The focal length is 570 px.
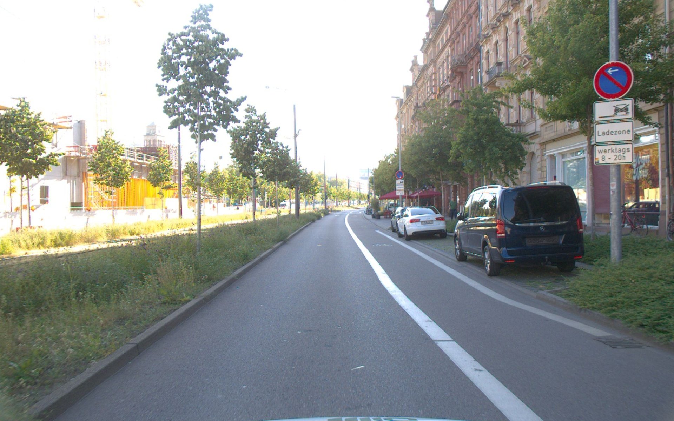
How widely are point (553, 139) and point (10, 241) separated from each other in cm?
2461

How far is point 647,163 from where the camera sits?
2072cm

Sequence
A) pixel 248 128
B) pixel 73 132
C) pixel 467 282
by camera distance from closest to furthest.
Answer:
1. pixel 467 282
2. pixel 248 128
3. pixel 73 132

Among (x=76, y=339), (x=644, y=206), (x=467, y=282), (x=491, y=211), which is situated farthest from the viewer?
(x=644, y=206)

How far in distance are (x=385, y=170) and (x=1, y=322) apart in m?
59.5

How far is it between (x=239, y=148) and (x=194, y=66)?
33.0ft

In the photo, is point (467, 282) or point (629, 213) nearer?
point (467, 282)

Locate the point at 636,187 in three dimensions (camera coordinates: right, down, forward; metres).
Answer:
(11.16, -0.70, 21.49)

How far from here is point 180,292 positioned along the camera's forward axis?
8.72 m

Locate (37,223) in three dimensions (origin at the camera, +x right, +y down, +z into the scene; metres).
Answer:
(-13.60, 0.71, 25.29)

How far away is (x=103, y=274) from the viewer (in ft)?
31.1

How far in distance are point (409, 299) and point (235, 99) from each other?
764 cm

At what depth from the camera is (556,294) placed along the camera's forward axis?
9.21 m

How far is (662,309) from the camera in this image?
6.67 metres

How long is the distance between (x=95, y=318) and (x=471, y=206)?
9755 millimetres

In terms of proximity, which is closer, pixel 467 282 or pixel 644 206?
pixel 467 282

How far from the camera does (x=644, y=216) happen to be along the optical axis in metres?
19.7

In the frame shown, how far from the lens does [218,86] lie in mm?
14844

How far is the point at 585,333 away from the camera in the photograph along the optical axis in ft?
22.2

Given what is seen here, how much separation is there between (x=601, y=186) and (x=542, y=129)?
715 cm

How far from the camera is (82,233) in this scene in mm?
26959

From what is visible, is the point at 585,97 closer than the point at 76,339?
No

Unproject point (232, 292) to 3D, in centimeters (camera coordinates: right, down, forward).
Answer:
(-184, 137, 947)
